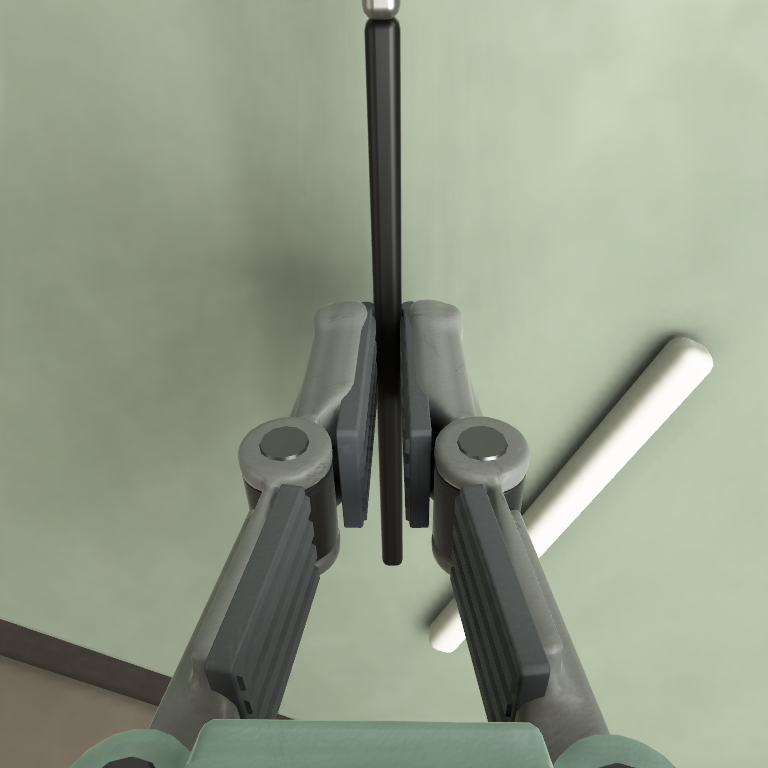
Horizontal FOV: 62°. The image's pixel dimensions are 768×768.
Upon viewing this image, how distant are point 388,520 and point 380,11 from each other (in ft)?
0.396

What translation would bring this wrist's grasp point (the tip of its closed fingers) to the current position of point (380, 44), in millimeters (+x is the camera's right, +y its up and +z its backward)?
(-1, 56, 30)

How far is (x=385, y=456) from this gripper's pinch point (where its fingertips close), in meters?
0.030

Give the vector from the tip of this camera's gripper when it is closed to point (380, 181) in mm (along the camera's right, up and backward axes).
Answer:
(-1, 38, 17)

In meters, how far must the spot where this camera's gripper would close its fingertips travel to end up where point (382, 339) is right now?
0.010

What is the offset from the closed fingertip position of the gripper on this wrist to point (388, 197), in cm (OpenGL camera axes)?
(0.0, 3.5, 1.5)

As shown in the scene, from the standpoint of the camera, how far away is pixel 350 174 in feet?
0.522

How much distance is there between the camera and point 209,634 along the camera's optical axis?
3.03 inches

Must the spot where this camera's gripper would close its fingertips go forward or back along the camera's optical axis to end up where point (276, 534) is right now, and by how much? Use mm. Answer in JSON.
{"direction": "back", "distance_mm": 47}

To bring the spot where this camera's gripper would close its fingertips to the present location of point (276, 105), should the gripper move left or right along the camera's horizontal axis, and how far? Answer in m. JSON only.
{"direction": "left", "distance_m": 0.026}

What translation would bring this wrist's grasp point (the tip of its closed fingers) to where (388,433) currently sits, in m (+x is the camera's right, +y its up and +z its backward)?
(0.000, -0.012, -0.020)

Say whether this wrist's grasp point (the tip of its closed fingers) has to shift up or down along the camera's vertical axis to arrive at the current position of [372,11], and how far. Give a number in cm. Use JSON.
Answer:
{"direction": "up", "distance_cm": 5.8}

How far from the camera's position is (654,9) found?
13.7 centimetres

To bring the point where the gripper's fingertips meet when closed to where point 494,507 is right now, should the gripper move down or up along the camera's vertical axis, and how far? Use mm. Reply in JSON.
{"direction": "down", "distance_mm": 18}

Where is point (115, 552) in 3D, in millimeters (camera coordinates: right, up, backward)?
(-103, -65, -247)

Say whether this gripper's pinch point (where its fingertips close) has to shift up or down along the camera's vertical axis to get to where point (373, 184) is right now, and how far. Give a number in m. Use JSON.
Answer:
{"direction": "up", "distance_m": 0.037}

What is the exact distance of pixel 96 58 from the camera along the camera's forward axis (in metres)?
0.145

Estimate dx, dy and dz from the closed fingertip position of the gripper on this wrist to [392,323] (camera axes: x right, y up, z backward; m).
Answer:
(0.001, 0.013, -0.001)
